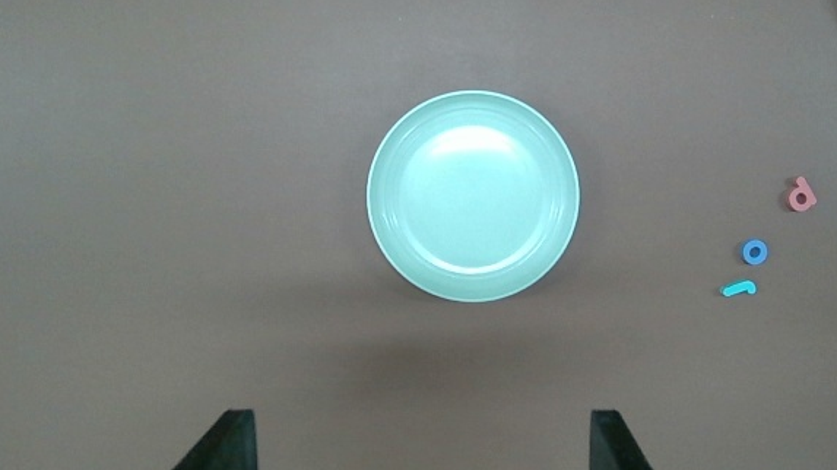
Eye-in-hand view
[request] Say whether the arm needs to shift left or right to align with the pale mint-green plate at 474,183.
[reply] Right for the pale mint-green plate at 474,183.
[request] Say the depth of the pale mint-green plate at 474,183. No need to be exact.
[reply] It's roughly 55 centimeters from the lens.
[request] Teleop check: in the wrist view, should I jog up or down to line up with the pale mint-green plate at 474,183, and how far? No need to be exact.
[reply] That's 5 centimeters up, gripper frame.
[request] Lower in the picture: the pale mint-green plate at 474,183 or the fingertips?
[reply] In the picture, the fingertips appear lower than the pale mint-green plate at 474,183.
